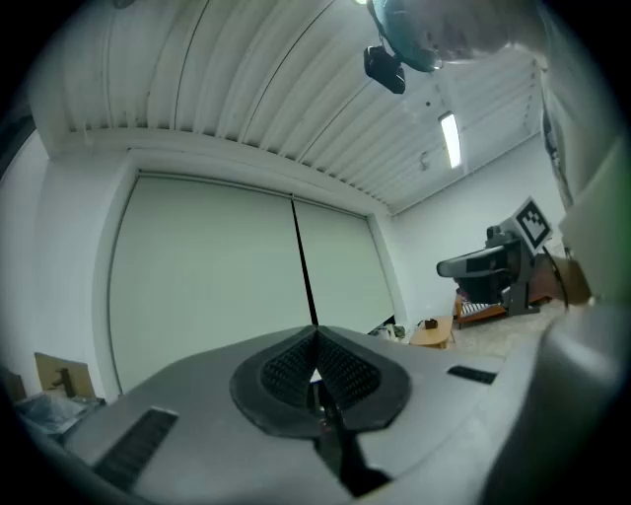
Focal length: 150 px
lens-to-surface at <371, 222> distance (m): 2.9
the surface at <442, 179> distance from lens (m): 2.5
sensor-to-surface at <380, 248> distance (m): 2.8
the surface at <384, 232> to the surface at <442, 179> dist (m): 1.9
